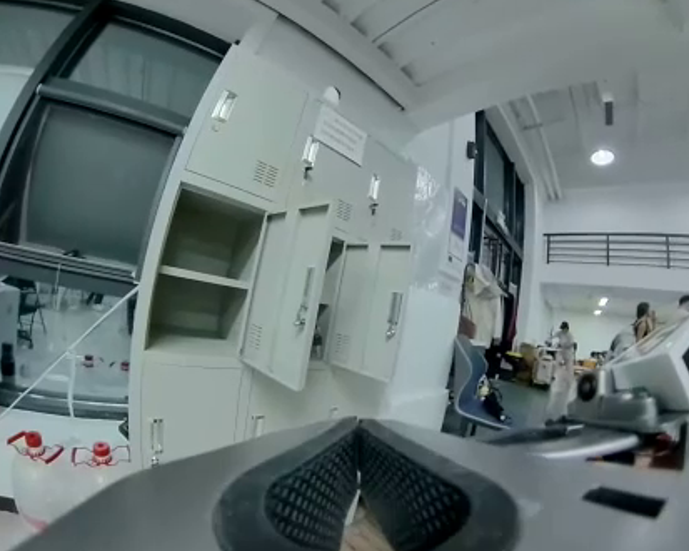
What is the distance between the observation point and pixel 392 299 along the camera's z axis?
75.0cm

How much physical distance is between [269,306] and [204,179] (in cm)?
37.4

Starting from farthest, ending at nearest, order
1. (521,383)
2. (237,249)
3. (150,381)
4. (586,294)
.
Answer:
(586,294)
(521,383)
(237,249)
(150,381)

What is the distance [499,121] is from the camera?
3.933 meters

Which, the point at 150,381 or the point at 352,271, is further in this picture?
the point at 352,271

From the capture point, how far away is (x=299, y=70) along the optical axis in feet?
4.216

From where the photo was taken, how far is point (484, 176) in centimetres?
353.0

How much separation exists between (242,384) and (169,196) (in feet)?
1.771

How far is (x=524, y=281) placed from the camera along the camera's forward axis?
490.3cm

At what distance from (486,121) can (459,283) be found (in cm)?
376.8

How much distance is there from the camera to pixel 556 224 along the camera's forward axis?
5.211m

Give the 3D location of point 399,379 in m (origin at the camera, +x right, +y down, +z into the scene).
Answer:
(0.247, 0.471, 1.061)

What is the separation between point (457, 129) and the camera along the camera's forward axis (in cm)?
246.5

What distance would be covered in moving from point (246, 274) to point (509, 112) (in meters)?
5.640

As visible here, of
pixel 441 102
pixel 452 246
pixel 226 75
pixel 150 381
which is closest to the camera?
pixel 150 381

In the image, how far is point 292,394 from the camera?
0.760 meters

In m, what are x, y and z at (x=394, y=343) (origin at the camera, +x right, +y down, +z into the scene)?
(0.148, 0.200, 0.717)

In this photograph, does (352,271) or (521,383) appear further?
(521,383)

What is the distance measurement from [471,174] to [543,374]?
12.570 feet

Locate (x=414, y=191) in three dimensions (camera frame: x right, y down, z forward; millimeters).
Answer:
(330, -405, 1150)

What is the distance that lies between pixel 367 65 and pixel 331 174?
4.334 ft

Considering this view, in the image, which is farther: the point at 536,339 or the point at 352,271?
the point at 536,339

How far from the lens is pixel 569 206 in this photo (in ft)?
16.510
